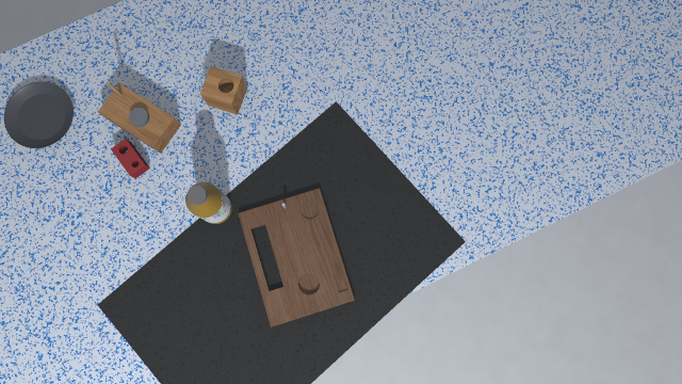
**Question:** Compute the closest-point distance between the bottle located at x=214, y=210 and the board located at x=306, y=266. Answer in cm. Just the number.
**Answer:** 1.5

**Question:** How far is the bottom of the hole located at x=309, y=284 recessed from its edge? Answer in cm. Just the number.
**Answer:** 1.1

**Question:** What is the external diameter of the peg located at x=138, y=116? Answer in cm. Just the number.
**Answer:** 3.4

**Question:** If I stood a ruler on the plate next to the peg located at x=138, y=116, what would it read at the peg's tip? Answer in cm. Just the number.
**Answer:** 1.2

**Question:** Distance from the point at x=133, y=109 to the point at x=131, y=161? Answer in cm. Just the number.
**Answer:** 9.5

